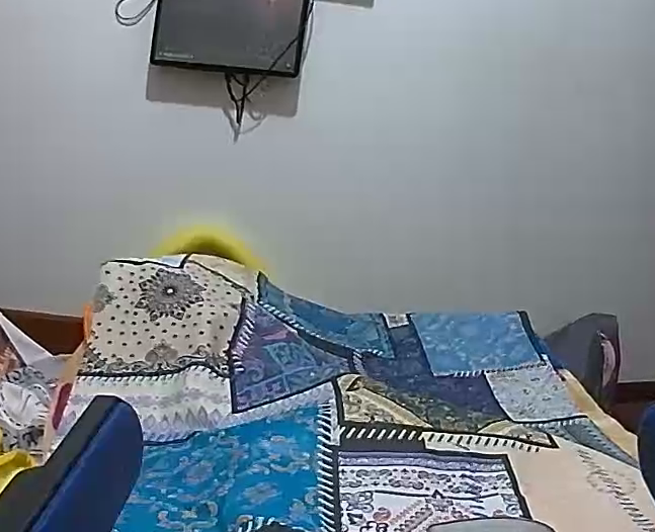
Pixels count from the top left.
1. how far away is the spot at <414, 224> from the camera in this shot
About 178.3 centimeters.
